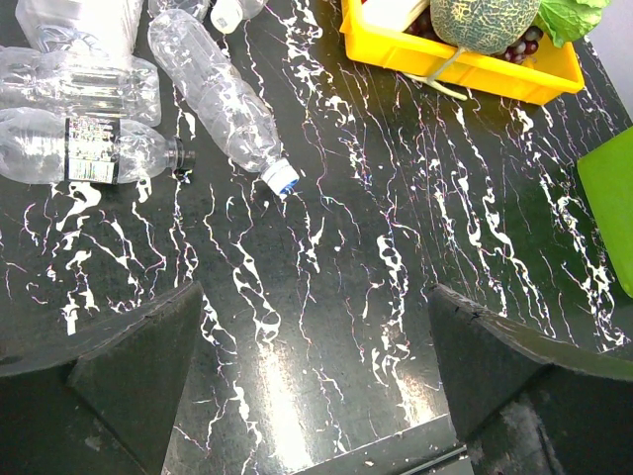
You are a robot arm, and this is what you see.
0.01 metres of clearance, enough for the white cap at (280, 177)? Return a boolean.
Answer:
false
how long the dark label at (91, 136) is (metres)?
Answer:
0.054
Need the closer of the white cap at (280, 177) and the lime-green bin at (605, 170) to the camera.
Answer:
white cap
